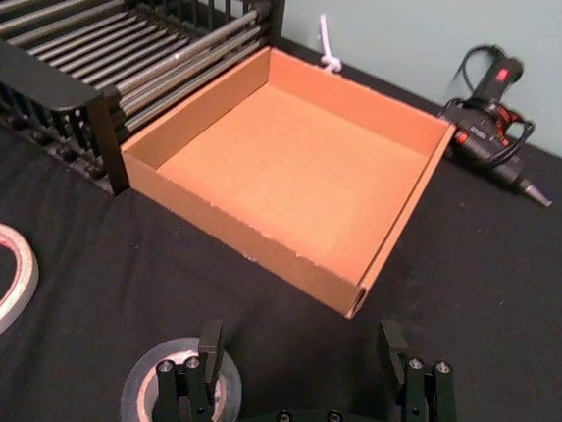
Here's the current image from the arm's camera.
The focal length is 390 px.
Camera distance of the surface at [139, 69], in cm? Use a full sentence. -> The depth of the surface at [139, 69] is 40 cm.
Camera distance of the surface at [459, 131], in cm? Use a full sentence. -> The depth of the surface at [459, 131] is 35 cm.
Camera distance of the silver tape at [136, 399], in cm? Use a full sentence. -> The depth of the silver tape at [136, 399] is 20 cm.
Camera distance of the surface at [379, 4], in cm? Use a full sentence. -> The depth of the surface at [379, 4] is 41 cm.
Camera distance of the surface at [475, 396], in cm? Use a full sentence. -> The depth of the surface at [475, 396] is 22 cm.
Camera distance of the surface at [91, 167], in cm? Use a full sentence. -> The depth of the surface at [91, 167] is 30 cm.
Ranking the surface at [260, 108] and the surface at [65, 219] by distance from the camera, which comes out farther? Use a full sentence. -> Between the surface at [65, 219] and the surface at [260, 108], the one that lies farther from the camera is the surface at [260, 108].
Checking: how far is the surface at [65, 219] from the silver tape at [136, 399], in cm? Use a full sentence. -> The surface at [65, 219] and the silver tape at [136, 399] are 15 cm apart.
